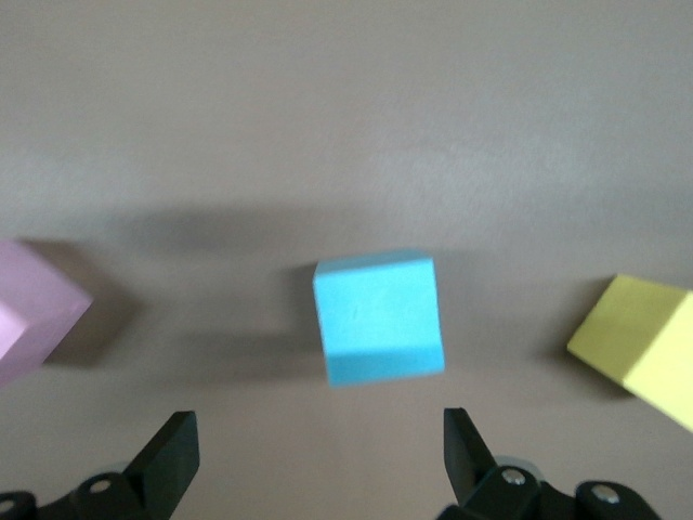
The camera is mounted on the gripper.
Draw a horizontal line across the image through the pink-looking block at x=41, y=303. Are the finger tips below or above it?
Below.
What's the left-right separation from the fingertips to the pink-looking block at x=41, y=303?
16.2 cm to the left.
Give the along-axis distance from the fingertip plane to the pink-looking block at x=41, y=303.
About 7.5 cm.
